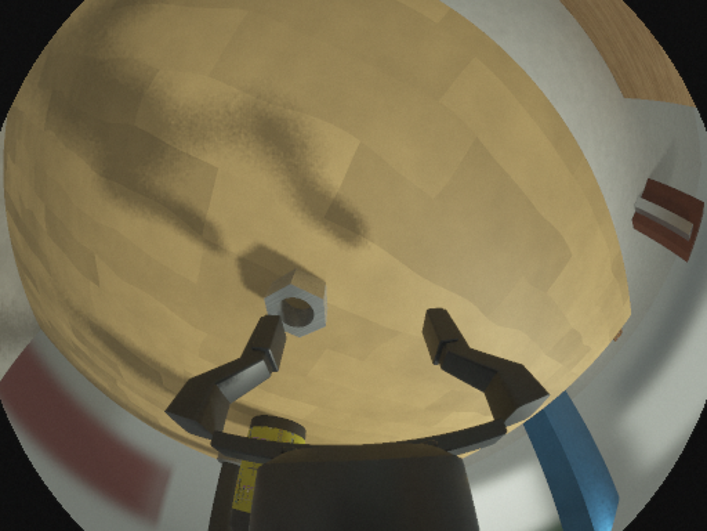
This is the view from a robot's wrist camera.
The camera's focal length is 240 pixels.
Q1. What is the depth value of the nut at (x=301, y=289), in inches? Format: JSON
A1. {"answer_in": 4.5}

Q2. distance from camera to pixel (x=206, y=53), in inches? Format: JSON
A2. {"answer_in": 2.7}

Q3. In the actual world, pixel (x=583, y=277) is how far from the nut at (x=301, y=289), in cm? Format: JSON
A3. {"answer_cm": 23.5}

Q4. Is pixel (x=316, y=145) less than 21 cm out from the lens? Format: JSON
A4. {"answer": true}

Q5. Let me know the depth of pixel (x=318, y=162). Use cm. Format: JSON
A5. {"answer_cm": 10.3}

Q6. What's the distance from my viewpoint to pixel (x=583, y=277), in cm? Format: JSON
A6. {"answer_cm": 14.0}

